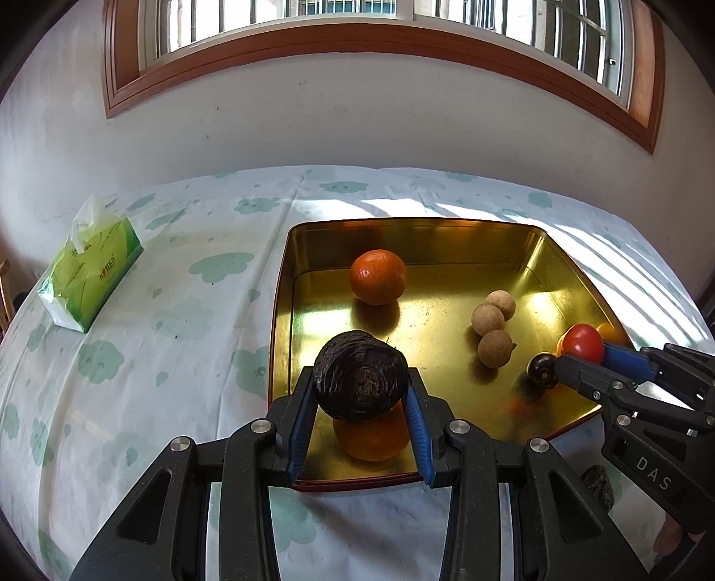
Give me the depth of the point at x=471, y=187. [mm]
388 mm

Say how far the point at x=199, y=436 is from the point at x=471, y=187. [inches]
18.2 in

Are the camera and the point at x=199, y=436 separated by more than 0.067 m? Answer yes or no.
yes

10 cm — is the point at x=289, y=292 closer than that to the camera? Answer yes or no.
no

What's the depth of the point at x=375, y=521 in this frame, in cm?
10.7 cm

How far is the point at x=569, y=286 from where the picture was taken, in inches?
7.5 in

